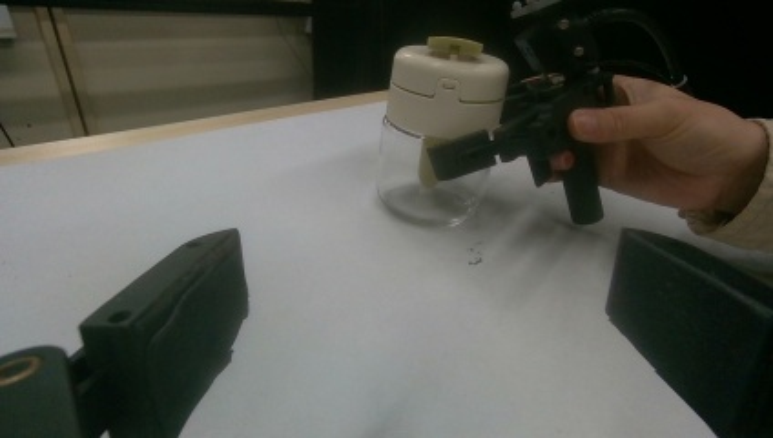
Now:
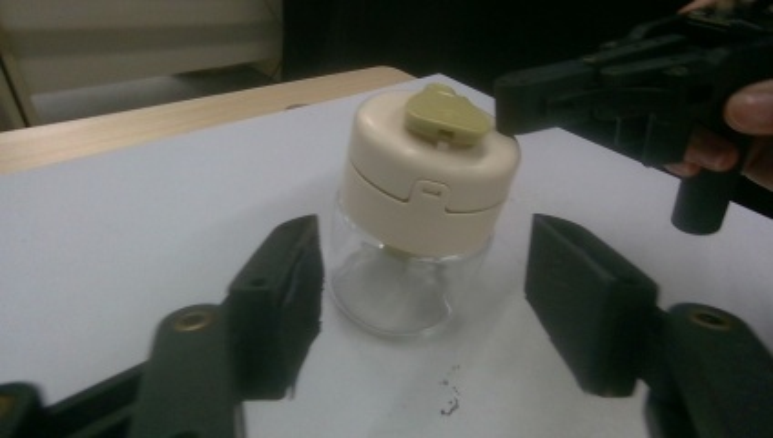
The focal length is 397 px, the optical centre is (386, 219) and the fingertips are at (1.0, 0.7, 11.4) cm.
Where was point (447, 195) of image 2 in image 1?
[459, 88]
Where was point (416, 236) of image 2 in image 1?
[442, 123]
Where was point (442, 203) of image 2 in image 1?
[456, 95]
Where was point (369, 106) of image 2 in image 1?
[404, 49]
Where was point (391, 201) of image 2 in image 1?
[423, 99]
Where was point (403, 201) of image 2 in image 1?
[431, 97]
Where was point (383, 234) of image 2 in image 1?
[421, 126]
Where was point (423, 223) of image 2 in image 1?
[445, 112]
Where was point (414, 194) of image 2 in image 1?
[438, 90]
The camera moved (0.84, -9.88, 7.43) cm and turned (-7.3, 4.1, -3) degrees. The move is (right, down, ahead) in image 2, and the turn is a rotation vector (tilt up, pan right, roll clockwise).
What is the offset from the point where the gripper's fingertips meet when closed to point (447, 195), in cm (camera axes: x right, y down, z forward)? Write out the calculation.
In image 1: (459, 88)
Lens distortion: small
Without the rotation = (459, 88) rotated by (7.3, -4.1, 3) degrees = (441, 35)
Shift in y = 35 − 195 = -160 px
Pixels from centre = 35 − 219 = -184 px
Depth = (focal length × move down − pixels from centre × move ahead) ÷ shift = (397 × (-9.88) − (-184) × 7.43) ÷ (-160) = (-3922.36 − (-1367.12)) ÷ (-160) = -2555.24 ÷ (-160) = 16.0 cm
Right of the camera = (x − centre x) × depth ÷ focal length = (447 − 386) × 16.0 ÷ 397 = 2.5 cm
Down from the camera = (y − centre y) × depth ÷ focal length = (195 − 219) × 16.0 ÷ 397 = -1.0 cm
From the fingertips = (right, down, depth) − fingertips = (2.5, -1.0, 16.0) − (1.0, 0.7, 11.4) = (1.5, -1.7, 4.6) cm
Between the fingers? no
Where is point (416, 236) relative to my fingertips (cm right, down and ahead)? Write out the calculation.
In image 1: (442, 123)
Lens distortion: small
Without the rotation = (442, 123) rotated by (7.3, -4.1, 3) degrees = (421, 71)
Shift in y = 71 − 236 = -165 px
Pixels from centre = 71 − 219 = -148 px
Depth = (focal length × move down − pixels from centre × move ahead) ÷ shift = (397 × (-9.88) − (-148) × 7.43) ÷ (-165) = (-3922.36 − (-1099.64)) ÷ (-165) = -2822.72 ÷ (-165) = 17.1 cm
Right of the camera = (x − centre x) × depth ÷ focal length = (416 − 386) × 17.1 ÷ 397 = 1.3 cm
Down from the camera = (y − centre y) × depth ÷ focal length = (236 − 219) × 17.1 ÷ 397 = 0.7 cm
From the fingertips = (right, down, depth) − fingertips = (1.3, 0.7, 17.1) − (1.0, 0.7, 11.4) = (0.3, 0.0, 5.7) cm
Between the fingers? no
